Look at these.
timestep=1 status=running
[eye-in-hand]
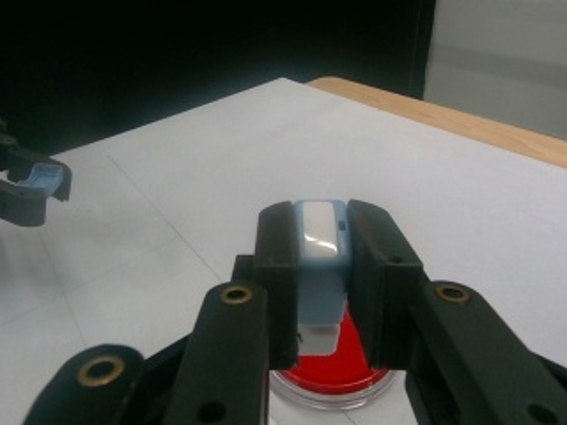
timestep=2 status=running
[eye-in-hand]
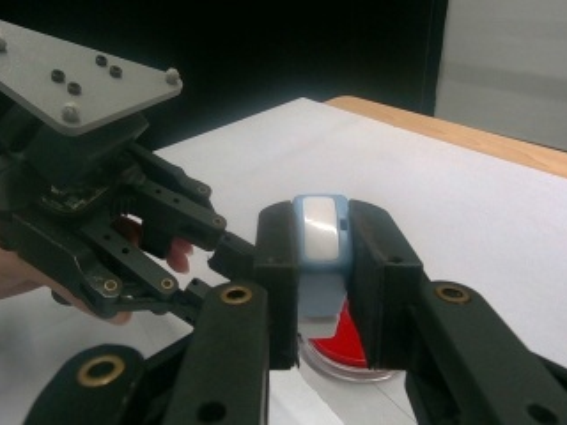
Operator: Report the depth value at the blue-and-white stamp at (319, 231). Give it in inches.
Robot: 3.6 inches.
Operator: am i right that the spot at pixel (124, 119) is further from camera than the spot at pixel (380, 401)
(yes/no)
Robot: No.
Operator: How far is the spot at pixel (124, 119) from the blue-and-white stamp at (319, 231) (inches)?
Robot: 4.2 inches.
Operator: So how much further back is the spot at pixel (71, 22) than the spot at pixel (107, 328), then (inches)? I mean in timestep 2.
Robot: 12.7 inches.
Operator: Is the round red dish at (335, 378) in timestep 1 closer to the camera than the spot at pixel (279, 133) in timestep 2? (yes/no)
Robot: Yes.
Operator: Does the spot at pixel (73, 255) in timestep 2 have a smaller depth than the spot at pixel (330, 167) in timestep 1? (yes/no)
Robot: Yes.
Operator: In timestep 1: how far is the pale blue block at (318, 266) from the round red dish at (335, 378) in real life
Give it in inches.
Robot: 5.3 inches.
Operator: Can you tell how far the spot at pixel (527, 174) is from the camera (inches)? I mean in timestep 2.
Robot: 15.2 inches.
